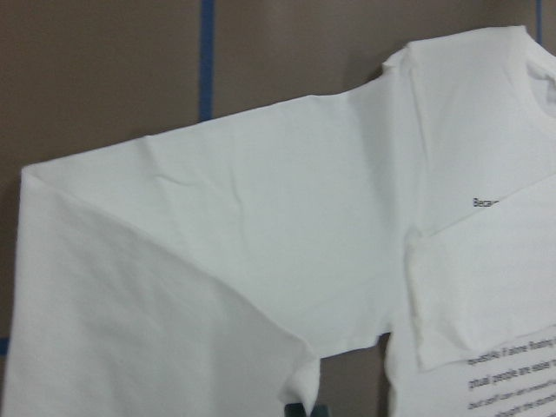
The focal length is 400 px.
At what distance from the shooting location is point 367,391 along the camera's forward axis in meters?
0.348

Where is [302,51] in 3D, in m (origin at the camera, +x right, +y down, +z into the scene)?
(0.020, -0.129, 0.328)

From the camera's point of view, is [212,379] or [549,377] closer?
[212,379]

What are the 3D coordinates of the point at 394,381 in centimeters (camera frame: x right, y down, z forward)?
(10.4, 15.2, 36.0)

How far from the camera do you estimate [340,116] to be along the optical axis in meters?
0.343

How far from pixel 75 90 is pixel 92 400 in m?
0.193

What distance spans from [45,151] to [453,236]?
35.6 cm

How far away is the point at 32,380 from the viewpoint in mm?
237

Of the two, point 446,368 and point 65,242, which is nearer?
point 65,242

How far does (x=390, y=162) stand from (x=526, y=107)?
217mm

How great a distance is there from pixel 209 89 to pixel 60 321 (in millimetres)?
181

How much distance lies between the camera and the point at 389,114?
14.39 inches

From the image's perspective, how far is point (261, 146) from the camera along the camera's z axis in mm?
309

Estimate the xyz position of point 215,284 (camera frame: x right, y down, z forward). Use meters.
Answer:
(-0.044, 0.052, 0.286)

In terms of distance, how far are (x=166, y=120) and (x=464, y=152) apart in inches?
11.71

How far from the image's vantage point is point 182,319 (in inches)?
10.73

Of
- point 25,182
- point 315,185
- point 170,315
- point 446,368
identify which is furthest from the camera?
point 446,368

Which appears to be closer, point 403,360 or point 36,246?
point 36,246

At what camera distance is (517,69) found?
0.450 m

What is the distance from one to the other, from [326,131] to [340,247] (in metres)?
0.097

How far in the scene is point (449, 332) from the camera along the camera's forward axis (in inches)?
15.41

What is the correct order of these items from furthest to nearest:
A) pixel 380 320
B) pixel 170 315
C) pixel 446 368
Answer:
pixel 446 368 → pixel 380 320 → pixel 170 315

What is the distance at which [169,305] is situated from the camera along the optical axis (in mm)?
270
